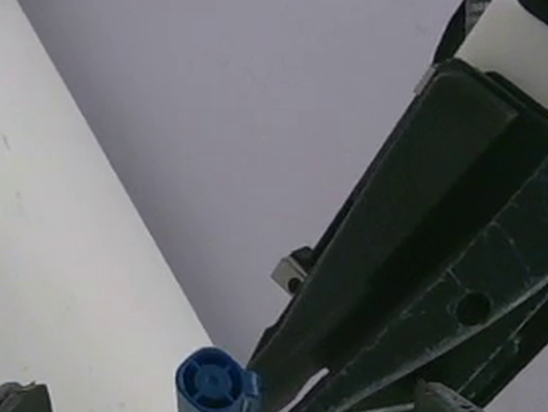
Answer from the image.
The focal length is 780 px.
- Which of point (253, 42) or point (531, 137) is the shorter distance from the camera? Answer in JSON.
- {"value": "point (531, 137)"}
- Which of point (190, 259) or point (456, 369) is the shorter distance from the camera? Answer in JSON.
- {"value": "point (456, 369)"}
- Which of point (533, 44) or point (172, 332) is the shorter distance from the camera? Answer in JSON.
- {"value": "point (533, 44)"}
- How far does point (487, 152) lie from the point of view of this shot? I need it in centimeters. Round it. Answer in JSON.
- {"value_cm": 19}
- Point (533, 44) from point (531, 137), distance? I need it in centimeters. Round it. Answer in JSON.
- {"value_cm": 2}
